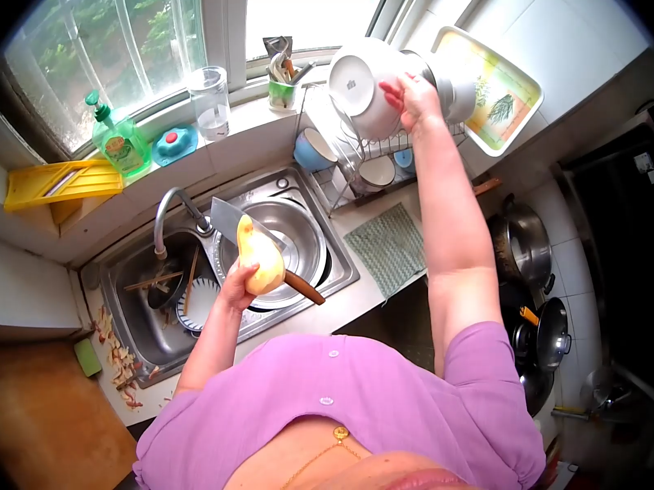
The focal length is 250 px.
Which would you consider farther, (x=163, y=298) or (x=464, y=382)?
(x=163, y=298)

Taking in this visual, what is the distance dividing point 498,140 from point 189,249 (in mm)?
996

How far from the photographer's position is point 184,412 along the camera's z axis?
0.186 meters

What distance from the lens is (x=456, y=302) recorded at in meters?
0.260

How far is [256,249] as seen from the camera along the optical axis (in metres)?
0.448

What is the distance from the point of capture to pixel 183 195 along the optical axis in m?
0.479

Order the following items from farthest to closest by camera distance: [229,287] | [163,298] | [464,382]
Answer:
[163,298] → [229,287] → [464,382]

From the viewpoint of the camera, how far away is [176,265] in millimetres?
775

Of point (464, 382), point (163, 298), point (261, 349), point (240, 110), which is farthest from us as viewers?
point (163, 298)

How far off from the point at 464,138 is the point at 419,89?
17.28 inches

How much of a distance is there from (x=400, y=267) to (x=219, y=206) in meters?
0.540

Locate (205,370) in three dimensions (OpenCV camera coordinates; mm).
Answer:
(-219, 221, 368)

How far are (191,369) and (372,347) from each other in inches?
12.63

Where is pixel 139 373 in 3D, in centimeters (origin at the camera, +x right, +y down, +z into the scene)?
(-54.5, 36.0, 49.9)

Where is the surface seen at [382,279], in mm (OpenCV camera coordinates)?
(165, 102, 726)

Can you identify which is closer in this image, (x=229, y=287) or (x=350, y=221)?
(x=229, y=287)

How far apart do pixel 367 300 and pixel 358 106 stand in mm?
510

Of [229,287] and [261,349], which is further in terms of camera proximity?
[229,287]

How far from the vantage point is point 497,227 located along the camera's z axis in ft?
2.391

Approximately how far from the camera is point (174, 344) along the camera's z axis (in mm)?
694

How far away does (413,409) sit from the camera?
188 millimetres

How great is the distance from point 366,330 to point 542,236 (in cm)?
95.3

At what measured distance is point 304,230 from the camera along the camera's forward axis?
29.55 inches
